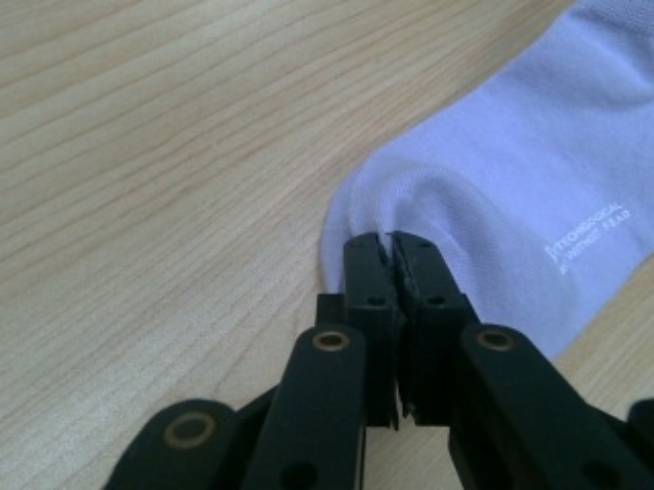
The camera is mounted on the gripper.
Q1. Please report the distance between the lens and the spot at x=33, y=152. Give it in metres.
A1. roughly 0.137 m

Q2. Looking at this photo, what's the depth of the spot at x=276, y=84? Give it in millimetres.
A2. roughly 158 mm

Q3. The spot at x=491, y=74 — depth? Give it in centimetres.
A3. roughly 17.2 cm

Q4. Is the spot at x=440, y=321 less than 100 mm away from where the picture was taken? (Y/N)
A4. Y

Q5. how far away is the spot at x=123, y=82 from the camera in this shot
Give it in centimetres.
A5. roughly 15.0 cm

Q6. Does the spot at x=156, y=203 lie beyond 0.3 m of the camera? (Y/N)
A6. N

